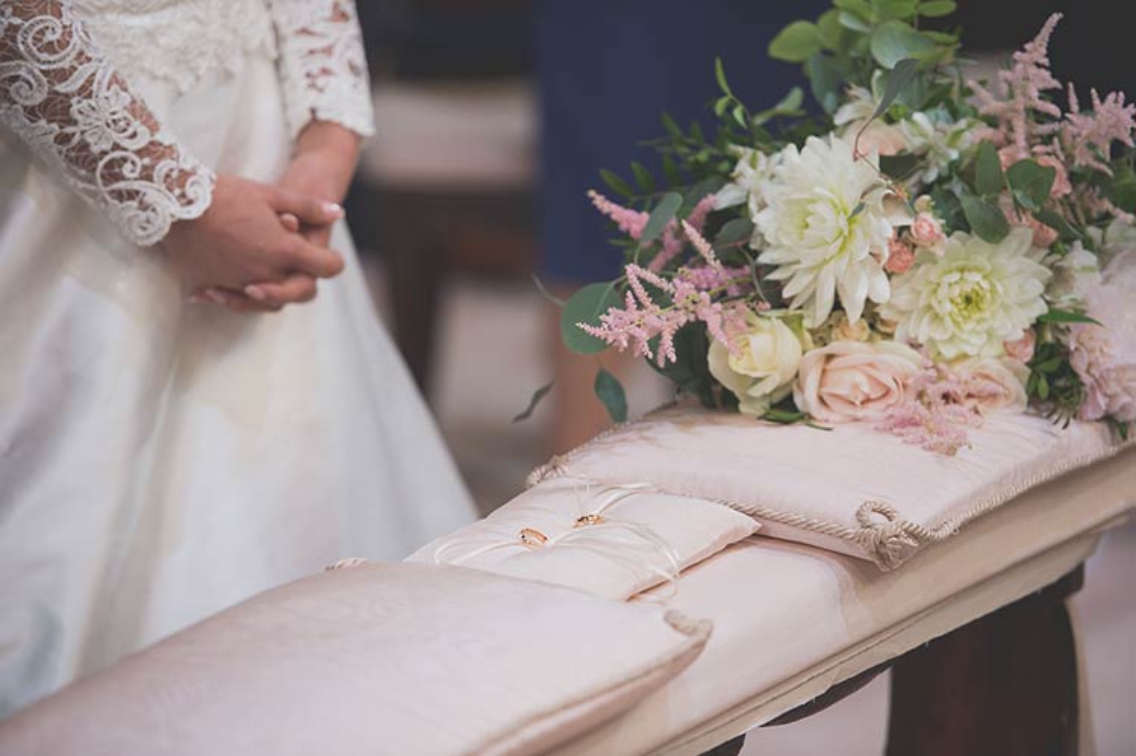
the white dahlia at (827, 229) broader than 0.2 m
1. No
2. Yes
1
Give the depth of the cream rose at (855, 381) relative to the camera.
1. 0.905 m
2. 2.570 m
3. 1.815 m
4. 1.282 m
4
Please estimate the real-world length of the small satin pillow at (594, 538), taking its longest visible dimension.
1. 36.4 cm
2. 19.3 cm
2
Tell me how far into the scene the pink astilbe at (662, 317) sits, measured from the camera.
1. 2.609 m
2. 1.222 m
2
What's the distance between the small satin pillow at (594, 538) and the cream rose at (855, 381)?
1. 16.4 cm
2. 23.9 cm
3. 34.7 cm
2
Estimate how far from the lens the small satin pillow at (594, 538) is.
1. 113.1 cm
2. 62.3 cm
1
